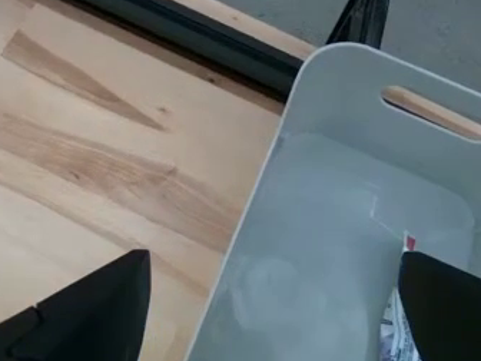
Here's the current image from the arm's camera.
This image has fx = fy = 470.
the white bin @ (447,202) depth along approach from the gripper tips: 15.1cm
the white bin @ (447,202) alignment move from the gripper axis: Right by 11.3cm, down by 4.4cm
